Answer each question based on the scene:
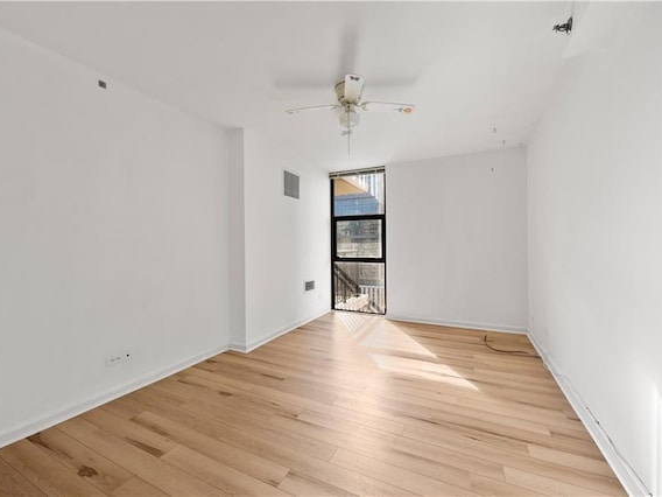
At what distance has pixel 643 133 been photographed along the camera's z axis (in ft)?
4.25

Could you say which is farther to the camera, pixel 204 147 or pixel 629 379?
pixel 204 147

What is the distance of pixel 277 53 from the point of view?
1.97 metres

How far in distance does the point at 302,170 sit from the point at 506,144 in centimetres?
275

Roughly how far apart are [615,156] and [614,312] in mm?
802

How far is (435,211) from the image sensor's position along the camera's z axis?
448 centimetres

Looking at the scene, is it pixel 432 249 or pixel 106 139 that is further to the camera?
pixel 432 249

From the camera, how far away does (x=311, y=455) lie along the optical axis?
168 centimetres

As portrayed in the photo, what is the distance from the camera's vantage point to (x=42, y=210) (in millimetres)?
1920

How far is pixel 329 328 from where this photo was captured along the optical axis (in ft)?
14.0

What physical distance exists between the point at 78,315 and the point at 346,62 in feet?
8.47

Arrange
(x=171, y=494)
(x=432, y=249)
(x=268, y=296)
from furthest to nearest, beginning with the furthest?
(x=432, y=249) → (x=268, y=296) → (x=171, y=494)

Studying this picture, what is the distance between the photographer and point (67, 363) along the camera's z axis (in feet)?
6.65

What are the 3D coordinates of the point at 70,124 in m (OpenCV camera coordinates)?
(-1.81, -0.86, 2.06)

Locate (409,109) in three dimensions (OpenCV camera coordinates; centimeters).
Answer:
(62, -110, 236)

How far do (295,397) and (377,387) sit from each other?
2.23ft

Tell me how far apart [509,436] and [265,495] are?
146 cm

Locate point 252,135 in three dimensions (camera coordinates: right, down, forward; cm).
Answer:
(-91, -129, 342)

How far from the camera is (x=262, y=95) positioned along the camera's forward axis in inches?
99.6

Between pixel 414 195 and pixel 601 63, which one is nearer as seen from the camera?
pixel 601 63

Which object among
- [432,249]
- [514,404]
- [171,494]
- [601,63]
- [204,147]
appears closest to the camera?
[171,494]

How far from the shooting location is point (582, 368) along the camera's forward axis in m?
2.05

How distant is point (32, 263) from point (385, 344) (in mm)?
3229
